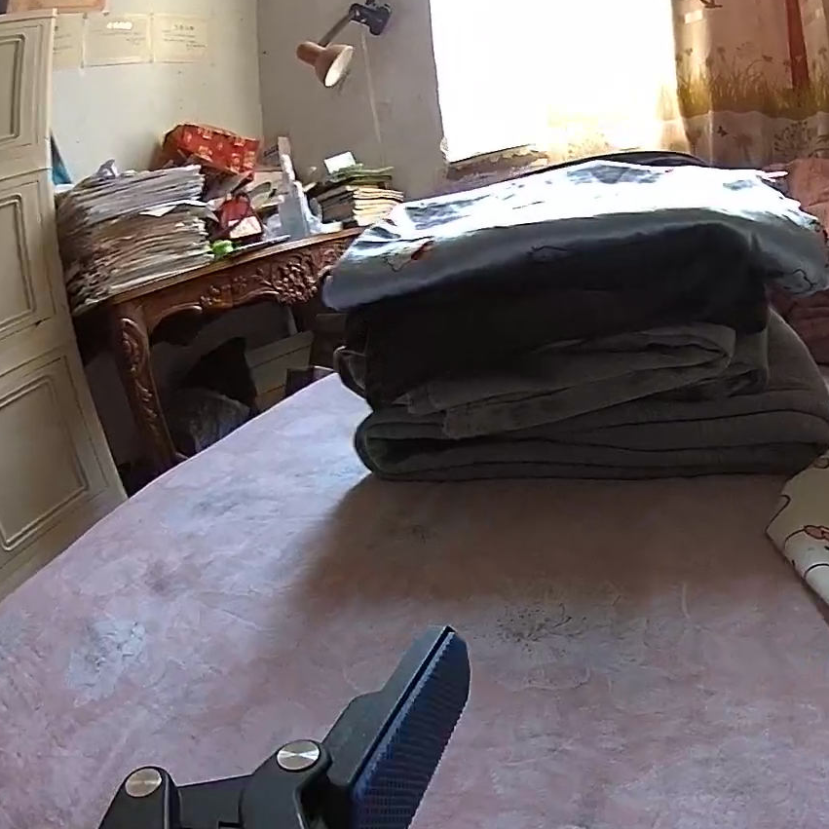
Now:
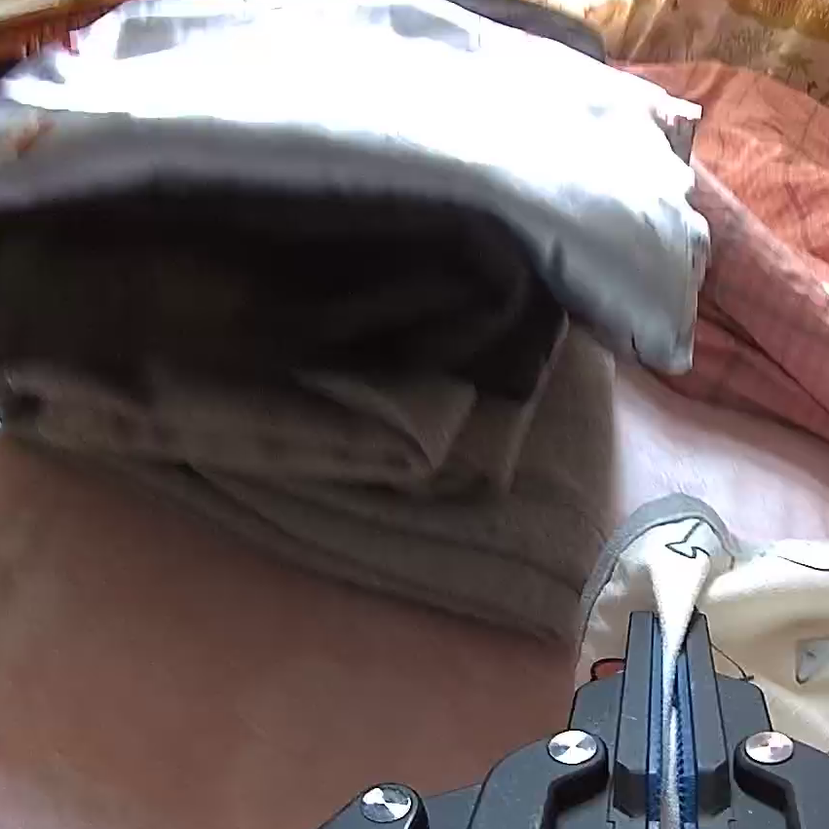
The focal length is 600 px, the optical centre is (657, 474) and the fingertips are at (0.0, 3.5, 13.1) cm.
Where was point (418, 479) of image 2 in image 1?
[722, 374]
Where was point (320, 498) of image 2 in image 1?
[661, 416]
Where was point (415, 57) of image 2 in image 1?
[628, 187]
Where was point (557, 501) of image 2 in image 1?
[801, 388]
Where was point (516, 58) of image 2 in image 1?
[677, 177]
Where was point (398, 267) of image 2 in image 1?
[682, 264]
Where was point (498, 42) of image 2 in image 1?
[661, 172]
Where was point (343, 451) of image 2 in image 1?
[679, 368]
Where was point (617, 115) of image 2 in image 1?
[744, 186]
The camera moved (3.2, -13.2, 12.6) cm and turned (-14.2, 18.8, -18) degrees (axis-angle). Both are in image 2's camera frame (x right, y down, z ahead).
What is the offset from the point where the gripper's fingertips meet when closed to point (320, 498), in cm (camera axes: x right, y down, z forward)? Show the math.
Match in image 1: (661, 416)
Lens distortion: large, but it mostly cancels out here
With the camera's turn undone = (661, 416) rotated by (14.2, -18.8, 18) degrees = (499, 225)
Shift in y = 225 - 498 = -273 px
Pixels from centre = 225 - 474 = -249 px
Depth = (focal length × move down - pixels from centre × move ahead) / shift = (600 × (-13.2) - (-249) × 12.6) / (-273) = (-7920 - (-3137.4)) / (-273) = -4782.6 / (-273) = 17.5 cm
Right of the camera ≈ -11.0 cm
Down from the camera ≈ 0.8 cm
From the fingertips = (right, down, depth) - fingertips = (-11.0, 0.8, 17.5) - (0.0, 3.5, 13.1) = (-11.0, -2.7, 4.4) cm
Is that point where the fingertips would close? no
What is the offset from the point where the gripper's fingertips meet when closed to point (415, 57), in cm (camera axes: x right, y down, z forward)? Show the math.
Match in image 1: (628, 187)
Lens distortion: too large to triangulate
Depth by eye ≈ 15.8 cm
Right of the camera ≈ -8.4 cm
Down from the camera ≈ -14.4 cm
From the fingertips = (right, down, depth) - fingertips = (-8.4, -14.4, 15.8) - (0.0, 3.5, 13.1) = (-8.4, -17.9, 2.7) cm
Is that point where the fingertips would close? no
